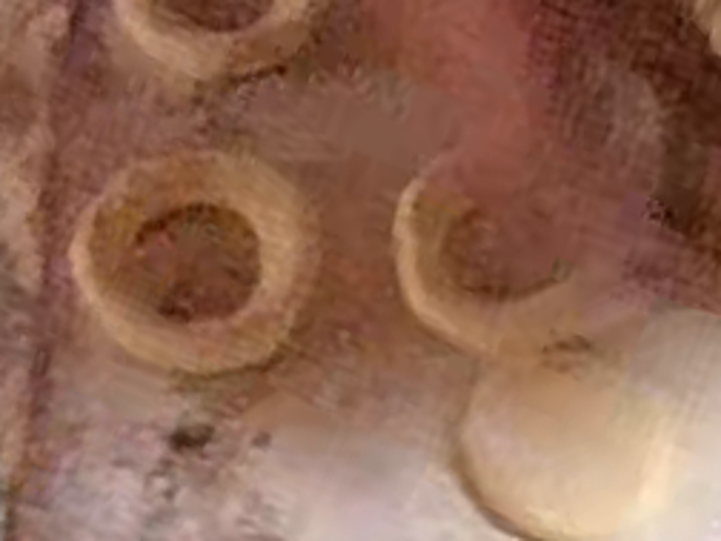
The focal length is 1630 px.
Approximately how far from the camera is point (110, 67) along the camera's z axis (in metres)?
0.56

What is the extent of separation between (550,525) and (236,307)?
4.79 inches

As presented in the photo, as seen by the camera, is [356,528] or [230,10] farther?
[230,10]

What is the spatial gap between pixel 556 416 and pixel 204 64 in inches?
6.69

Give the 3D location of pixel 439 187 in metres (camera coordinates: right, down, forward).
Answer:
(0.026, -0.027, 0.540)

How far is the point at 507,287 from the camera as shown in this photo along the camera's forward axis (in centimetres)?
53.4

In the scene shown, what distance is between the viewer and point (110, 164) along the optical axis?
1.801 ft

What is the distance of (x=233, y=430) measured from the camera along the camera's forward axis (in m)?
0.51

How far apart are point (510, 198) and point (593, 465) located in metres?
0.09

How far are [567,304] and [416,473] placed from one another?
74 millimetres

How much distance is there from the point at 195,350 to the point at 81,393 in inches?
1.54

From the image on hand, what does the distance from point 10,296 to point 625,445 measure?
20.4 cm

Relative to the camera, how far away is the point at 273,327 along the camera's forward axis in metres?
0.53

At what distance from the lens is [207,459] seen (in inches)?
20.05

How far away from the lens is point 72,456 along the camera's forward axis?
19.78 inches

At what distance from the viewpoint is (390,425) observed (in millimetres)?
521

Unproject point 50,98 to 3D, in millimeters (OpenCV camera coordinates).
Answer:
(-107, -59, 562)

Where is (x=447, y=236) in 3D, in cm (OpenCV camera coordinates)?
(2.8, -1.1, 53.7)

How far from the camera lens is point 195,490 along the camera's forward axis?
504mm
